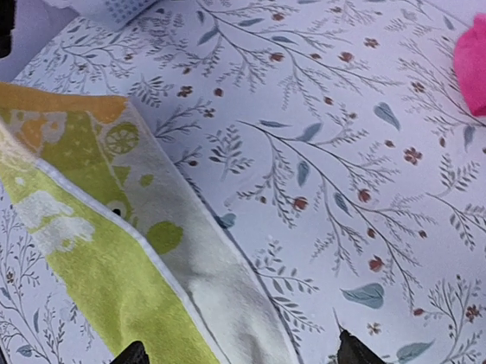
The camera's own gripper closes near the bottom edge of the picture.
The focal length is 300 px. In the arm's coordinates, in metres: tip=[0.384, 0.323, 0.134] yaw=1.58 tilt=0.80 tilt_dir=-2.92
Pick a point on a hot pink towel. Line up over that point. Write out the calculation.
Hot pink towel: at (483, 92)
Going straight down, the gripper lands at: (278, 328)
Gap right in the image ≈ 0.214 m
Gap up in the image ≈ 0.176 m
Image right, in the arm's axes = (cos(yaw), sin(yaw)) = (cos(1.58), sin(1.58)) = (-0.009, 1.000)
Image up, in the arm's axes = (-sin(yaw), cos(yaw)) = (-1.000, -0.009)
Move = gap right × image right + gap up × image up = 0.214 × (-0.009, 1.000) + 0.176 × (-1.000, -0.009) = (-0.178, 0.212) m
Goal = tip + move = (0.384, 0.323) + (-0.178, 0.212) = (0.206, 0.535) m
Length of the move = √((-0.178)² + 0.212²) = 0.277 m
Lined up to begin with (within 0.02 m)? 0.277 ≥ 0.02, so no
